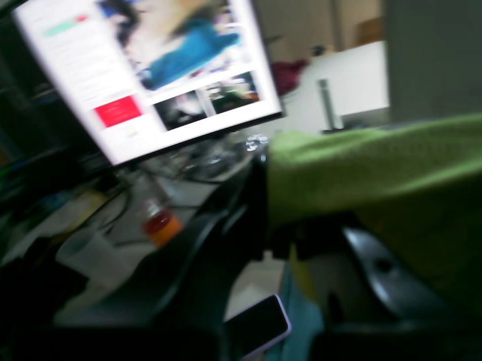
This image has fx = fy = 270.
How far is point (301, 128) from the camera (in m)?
0.895
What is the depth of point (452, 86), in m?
0.593
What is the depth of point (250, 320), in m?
0.437
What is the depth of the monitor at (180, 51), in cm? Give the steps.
Physical size: about 37.8 cm
Edges: (56, 87), (259, 30)
Apparent size = sqrt((259 - 56)^2 + (87 - 30)^2) = 211 px
Depth = focal length * physical size / apparent size = 270 * 37.8 / 211 = 48.4 cm
